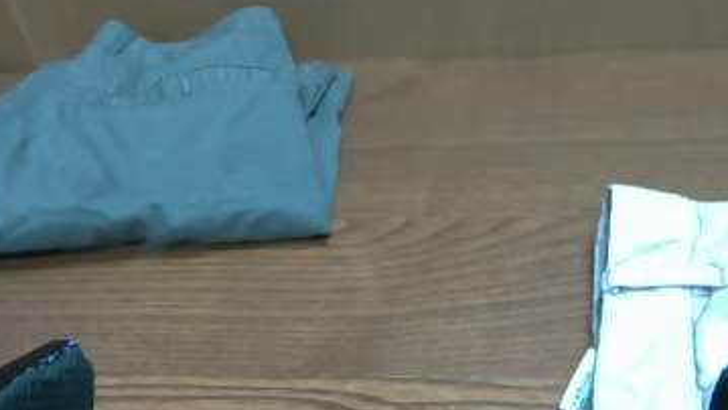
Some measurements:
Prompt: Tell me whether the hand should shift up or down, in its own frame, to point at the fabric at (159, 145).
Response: down

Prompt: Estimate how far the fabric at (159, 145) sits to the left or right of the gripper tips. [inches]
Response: 6.5 inches to the left

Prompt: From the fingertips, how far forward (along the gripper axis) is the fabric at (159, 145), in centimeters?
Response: around 32.2 centimeters

